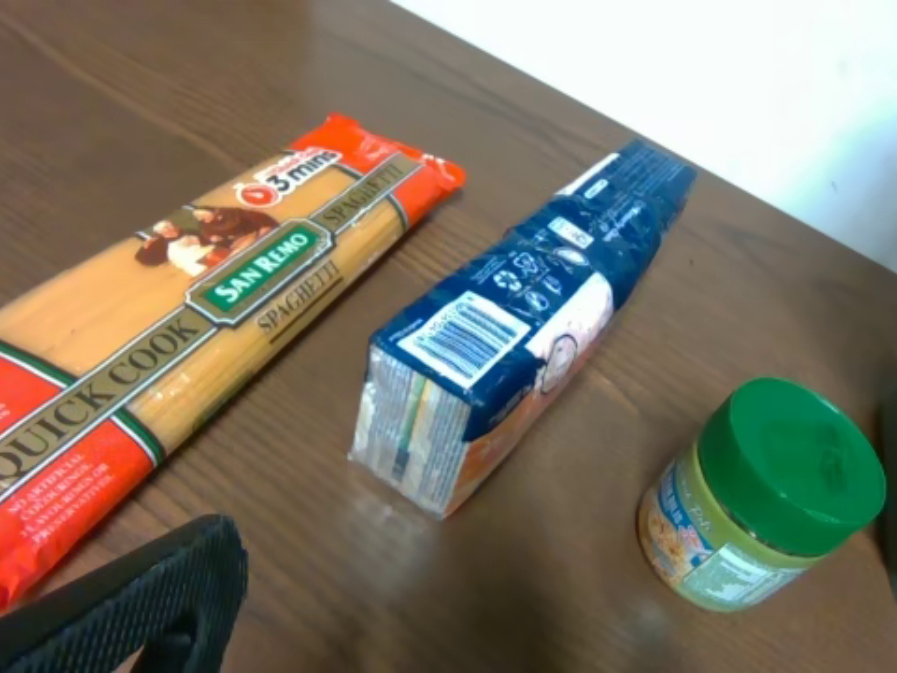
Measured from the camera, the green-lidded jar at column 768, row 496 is 21 cm away.
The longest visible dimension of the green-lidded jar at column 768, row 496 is 10 cm.
